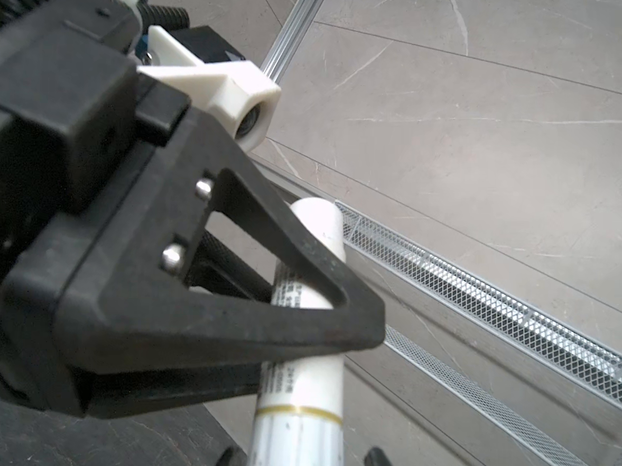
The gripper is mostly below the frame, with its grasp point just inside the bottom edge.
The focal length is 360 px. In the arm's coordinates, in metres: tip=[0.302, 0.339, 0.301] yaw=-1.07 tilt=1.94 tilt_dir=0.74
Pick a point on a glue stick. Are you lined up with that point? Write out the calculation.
Glue stick: pixel (302, 424)
Spot straight below the gripper: (300, 462)
Error right in the picture ≈ -0.006 m
Error up in the picture ≈ -0.004 m
Picture right, in the arm's axes = (cos(yaw), sin(yaw)) = (cos(-1.07), sin(-1.07)) = (0.480, -0.877)
Picture up, in the arm's axes = (-sin(yaw), cos(yaw)) = (0.877, 0.480)
Move = error right * picture right + error up * picture up = -0.006 * (0.480, -0.877) + (-0.004) * (0.877, 0.480) = (-0.006, 0.003) m
New position = tip + move = (0.302, 0.339) + (-0.006, 0.003) = (0.296, 0.342) m
Length of the move = sqrt((-0.006)^2 + 0.003^2) = 0.007 m
Lined up (within 0.02 m)? 0.007 < 0.02, so yes
